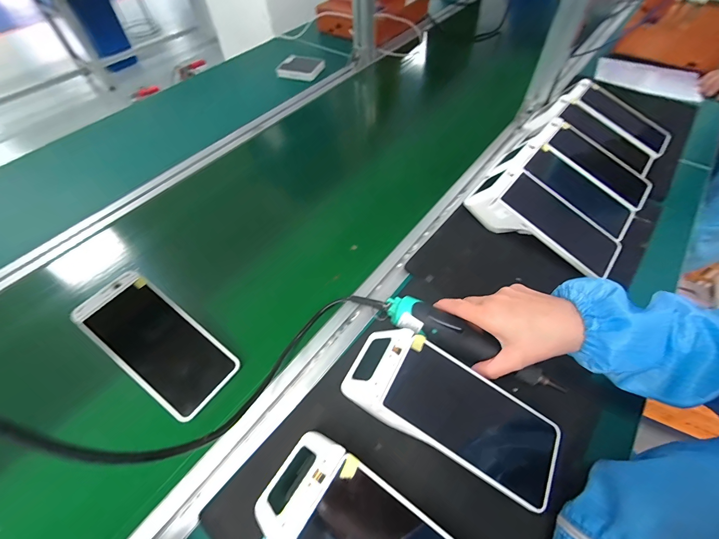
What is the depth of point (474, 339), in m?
0.347
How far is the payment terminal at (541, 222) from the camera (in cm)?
46.3
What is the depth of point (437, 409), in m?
0.303
